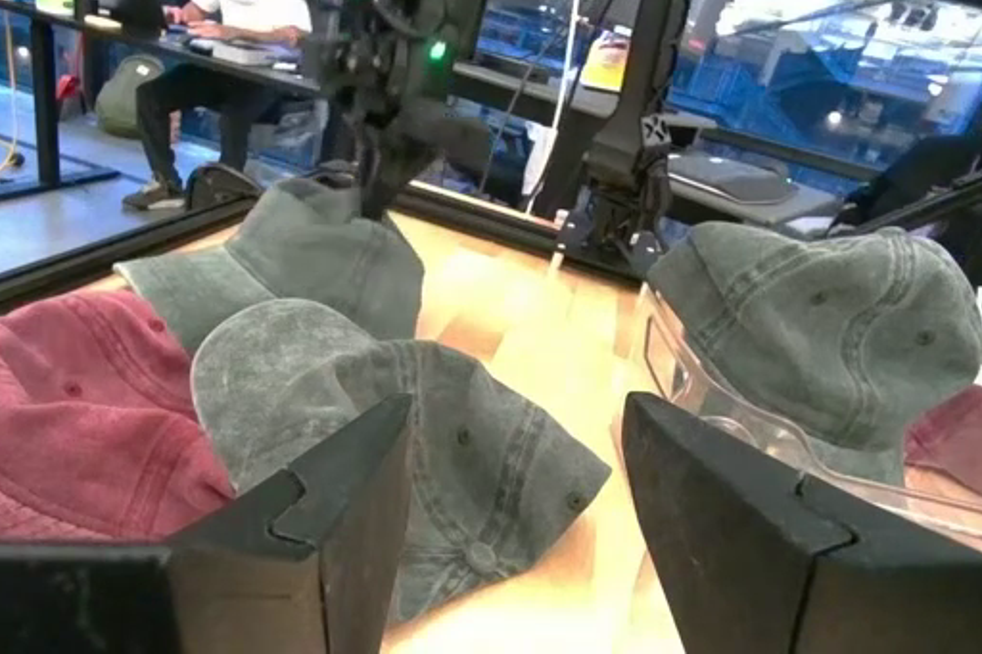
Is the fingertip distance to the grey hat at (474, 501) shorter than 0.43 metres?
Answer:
Yes.
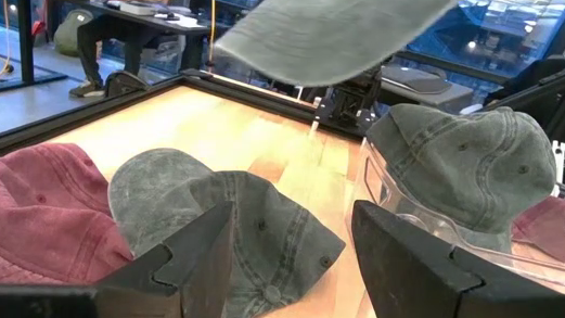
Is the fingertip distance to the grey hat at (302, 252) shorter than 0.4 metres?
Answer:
Yes.
